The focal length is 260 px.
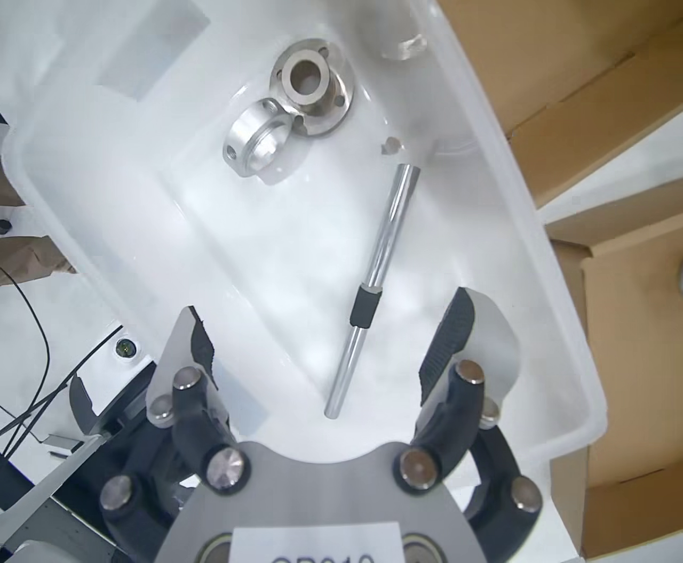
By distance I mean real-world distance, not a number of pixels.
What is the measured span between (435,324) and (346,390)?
0.10m

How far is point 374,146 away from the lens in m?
0.17

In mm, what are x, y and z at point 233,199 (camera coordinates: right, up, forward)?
(-79, 57, 195)

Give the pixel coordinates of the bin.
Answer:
(560, 319)

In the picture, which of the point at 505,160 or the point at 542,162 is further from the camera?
the point at 542,162

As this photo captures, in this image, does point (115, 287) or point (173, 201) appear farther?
point (173, 201)

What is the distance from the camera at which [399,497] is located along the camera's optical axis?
0.167 ft

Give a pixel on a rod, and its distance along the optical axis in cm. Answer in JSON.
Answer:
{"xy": [384, 234], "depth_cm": 18.8}

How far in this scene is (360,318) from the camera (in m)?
0.20

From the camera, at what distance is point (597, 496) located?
0.24 metres

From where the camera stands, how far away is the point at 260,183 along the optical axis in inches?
7.47

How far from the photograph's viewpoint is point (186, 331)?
0.10 metres

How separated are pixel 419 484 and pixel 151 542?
6.0cm

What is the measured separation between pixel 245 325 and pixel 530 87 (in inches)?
10.64

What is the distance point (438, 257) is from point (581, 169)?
0.326 feet

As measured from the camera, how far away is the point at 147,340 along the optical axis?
0.14 meters

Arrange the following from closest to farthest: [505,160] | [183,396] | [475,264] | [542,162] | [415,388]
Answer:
[183,396] → [505,160] → [542,162] → [475,264] → [415,388]

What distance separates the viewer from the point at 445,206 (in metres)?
0.18

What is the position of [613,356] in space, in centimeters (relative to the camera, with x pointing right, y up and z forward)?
(24.5, -7.4, 20.9)
